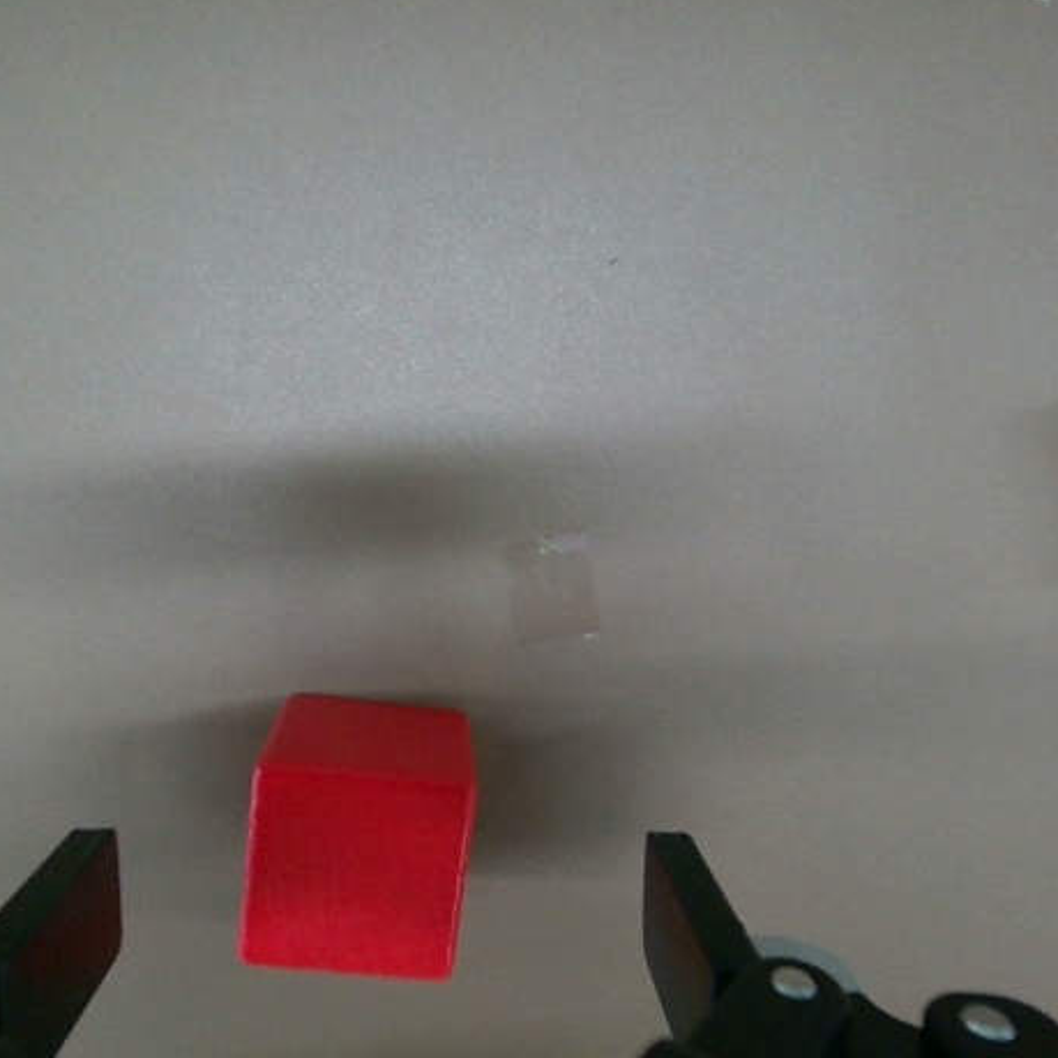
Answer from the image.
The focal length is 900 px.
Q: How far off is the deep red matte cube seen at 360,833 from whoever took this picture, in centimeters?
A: 19.7 cm
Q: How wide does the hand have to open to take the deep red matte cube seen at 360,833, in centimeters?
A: 4.9 cm
